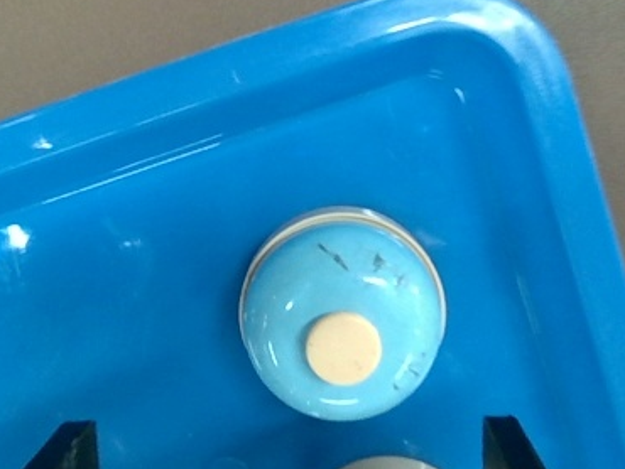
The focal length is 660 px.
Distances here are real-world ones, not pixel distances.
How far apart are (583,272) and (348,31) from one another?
95 millimetres

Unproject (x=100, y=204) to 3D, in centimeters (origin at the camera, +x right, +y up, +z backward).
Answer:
(-6.8, 1.0, -21.2)

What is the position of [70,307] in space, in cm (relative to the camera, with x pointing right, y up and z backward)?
(-7.9, -2.4, -21.8)

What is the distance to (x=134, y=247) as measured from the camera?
0.214m

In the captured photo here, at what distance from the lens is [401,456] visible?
0.224 metres

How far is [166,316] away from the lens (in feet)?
0.714

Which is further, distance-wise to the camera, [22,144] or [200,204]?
[200,204]

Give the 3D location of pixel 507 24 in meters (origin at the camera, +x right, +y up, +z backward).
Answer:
(0.053, 0.057, -0.173)

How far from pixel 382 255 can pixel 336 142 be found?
4.6cm

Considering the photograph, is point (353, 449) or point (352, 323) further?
point (353, 449)

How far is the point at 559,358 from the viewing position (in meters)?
0.209

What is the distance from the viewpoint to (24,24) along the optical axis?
0.675ft

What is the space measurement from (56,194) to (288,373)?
0.093 meters

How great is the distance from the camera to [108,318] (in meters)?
0.218

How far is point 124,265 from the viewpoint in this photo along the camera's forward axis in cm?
21.5

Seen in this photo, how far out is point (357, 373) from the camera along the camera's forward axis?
17.6 centimetres

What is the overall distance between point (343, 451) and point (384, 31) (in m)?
0.138

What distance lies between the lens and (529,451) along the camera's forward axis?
130 mm

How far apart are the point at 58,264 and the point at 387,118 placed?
0.382ft

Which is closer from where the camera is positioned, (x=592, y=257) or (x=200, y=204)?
(x=592, y=257)

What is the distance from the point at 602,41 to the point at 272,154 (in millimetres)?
112
